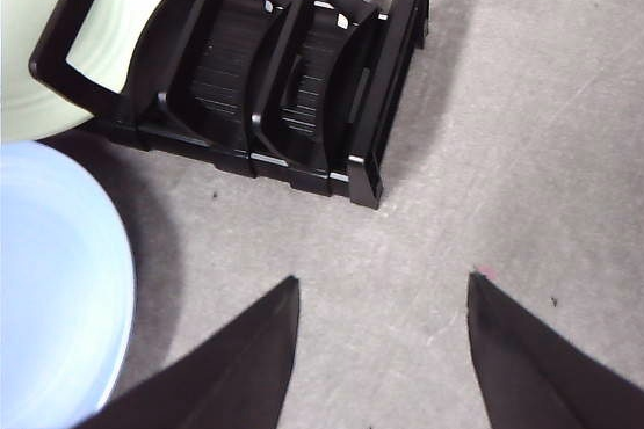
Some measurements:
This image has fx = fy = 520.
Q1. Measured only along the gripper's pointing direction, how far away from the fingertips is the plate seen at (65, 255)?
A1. approx. 14.8 cm

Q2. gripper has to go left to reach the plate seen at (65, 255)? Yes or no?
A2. yes

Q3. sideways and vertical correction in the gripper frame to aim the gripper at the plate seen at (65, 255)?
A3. 17.4 cm to the left, then 7.8 cm down

